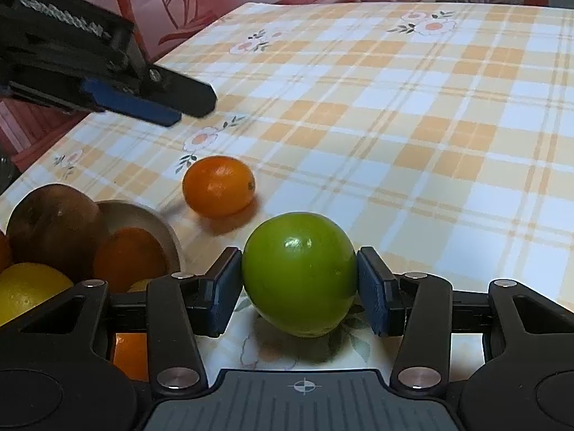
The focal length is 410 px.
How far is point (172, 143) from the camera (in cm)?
32.5
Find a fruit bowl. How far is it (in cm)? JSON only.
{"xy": [154, 221], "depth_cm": 20.6}
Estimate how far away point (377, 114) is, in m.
0.267
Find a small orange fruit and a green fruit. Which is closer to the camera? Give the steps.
Small orange fruit: at (217, 187), depth ≈ 21.6 cm
Green fruit: at (298, 287), depth ≈ 12.1 cm
Comparison: 12.1 < 21.6
Closer to the camera: green fruit
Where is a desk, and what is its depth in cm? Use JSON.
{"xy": [484, 129], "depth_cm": 22.3}
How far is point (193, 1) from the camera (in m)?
0.622
